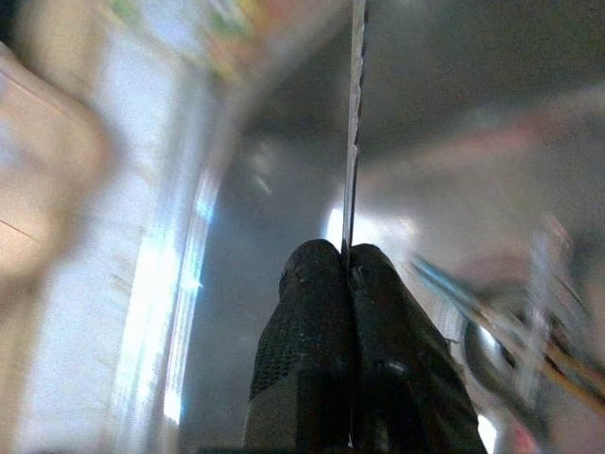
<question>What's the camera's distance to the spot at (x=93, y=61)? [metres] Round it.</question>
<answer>Approximately 0.39m.</answer>
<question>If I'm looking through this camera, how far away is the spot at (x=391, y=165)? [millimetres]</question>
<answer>Roughly 351mm.</answer>
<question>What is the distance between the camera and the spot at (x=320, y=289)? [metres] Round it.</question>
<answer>Around 0.07m.</answer>
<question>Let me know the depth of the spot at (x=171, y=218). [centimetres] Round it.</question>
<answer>About 42cm from the camera.</answer>
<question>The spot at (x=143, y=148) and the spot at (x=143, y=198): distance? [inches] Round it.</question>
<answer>roughly 2in</answer>
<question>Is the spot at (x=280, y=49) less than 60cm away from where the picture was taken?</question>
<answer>Yes.</answer>
